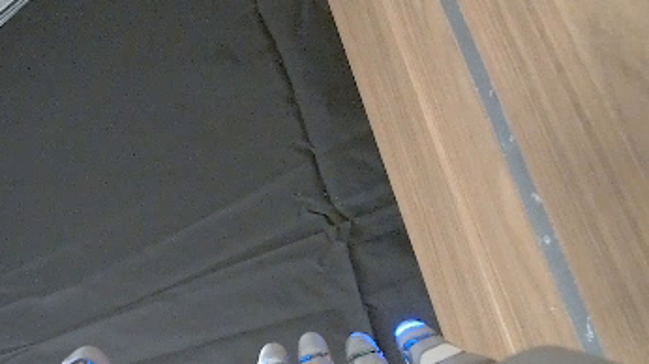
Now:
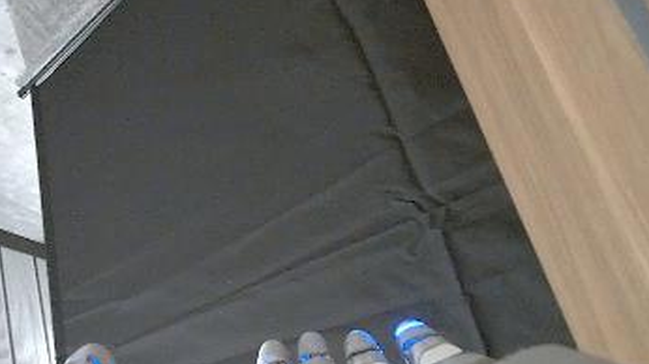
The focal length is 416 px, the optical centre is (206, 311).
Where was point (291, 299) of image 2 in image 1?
[210, 302]
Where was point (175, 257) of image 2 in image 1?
[98, 255]
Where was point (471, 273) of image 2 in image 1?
[371, 284]
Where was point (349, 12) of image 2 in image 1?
[273, 26]
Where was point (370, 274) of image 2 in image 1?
[283, 282]
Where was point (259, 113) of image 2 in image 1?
[186, 115]
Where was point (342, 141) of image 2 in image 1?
[262, 151]
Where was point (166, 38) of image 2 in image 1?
[95, 28]
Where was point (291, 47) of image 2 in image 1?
[218, 53]
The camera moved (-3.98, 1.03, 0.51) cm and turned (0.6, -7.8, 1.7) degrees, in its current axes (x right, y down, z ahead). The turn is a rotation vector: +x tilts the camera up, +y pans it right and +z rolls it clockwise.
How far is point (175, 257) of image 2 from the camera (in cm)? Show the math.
In image 1: (98, 255)
Lens distortion: small
Corrected for the turn = (98, 255) rotated by (-0.6, 7.8, -1.7) degrees = (155, 263)
Disparity in x = 155 − 175 = -20 px
Pixels from centre = 155 − 206 = -51 px
Depth = (focal length × move right − pixels from centre × move ahead) / disparity = (416 × (-3.98) − (-51) × 0.51) / (-20) = (-1655.68 − (-26.01)) / (-20) = -1629.67 / (-20) = 81.5 cm
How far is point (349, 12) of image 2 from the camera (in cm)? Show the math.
In image 1: (273, 26)
Lens distortion: small, but non-square pixels can throw off triangulation
Estimated depth ≈ 67.3 cm
